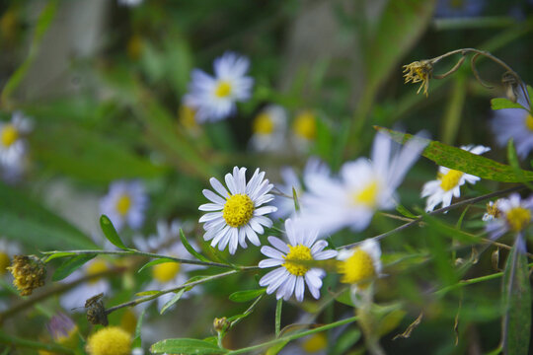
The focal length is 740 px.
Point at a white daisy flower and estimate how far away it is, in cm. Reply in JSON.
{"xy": [358, 187], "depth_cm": 14.4}
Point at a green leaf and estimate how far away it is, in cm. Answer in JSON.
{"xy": [71, 266], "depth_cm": 17.5}
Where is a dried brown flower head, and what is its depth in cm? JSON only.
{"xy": [28, 273], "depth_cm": 17.3}
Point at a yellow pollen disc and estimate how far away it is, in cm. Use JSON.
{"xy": [357, 268], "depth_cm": 14.9}
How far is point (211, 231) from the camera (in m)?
0.167
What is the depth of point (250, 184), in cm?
16.5
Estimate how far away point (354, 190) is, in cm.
14.5
